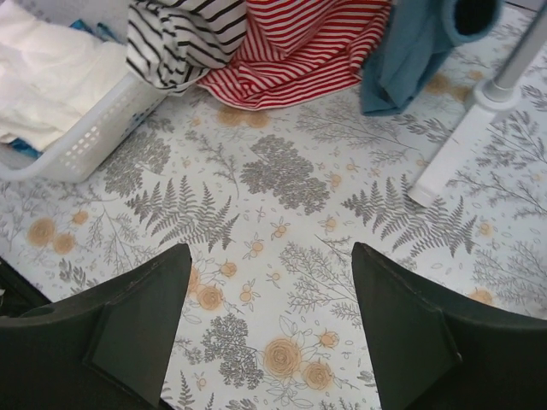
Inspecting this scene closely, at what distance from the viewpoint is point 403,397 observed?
0.301ft

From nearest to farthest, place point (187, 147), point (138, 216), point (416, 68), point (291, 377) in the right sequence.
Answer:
point (291, 377) → point (416, 68) → point (138, 216) → point (187, 147)

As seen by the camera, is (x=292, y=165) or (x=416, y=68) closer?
(x=416, y=68)

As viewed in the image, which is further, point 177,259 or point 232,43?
point 232,43

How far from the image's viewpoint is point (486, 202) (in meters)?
0.400

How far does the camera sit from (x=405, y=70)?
374mm

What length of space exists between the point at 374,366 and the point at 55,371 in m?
0.100

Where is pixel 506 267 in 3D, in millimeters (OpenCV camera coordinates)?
(261, 66, 372)

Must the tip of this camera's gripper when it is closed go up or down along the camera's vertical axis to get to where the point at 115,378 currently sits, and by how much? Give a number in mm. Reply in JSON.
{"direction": "down", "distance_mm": 23}

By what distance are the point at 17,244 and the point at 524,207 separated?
647 mm

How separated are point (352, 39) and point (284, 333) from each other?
0.403m

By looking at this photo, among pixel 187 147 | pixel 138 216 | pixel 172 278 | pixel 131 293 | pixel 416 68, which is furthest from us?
pixel 187 147

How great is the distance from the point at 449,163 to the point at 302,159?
0.179 m

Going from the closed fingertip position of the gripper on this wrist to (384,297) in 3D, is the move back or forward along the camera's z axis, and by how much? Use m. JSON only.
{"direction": "back", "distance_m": 0.042}

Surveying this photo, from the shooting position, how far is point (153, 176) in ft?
1.512

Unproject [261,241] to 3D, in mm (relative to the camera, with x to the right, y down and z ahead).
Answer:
(-15, 40, 413)

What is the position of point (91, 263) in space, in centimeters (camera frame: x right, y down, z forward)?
(-23.4, 7.0, 42.7)

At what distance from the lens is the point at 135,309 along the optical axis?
0.093 m

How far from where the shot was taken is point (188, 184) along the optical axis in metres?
0.451

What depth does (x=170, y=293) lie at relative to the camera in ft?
0.404

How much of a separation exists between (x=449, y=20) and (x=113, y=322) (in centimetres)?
30.6

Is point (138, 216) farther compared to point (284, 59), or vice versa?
point (284, 59)

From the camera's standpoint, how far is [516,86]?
0.420m

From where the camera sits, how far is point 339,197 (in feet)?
1.384

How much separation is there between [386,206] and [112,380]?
379mm

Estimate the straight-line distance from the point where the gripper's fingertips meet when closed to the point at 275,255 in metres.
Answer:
0.258

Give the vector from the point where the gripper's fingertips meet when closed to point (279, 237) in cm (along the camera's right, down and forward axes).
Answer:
(0.9, 1.6, 26.3)
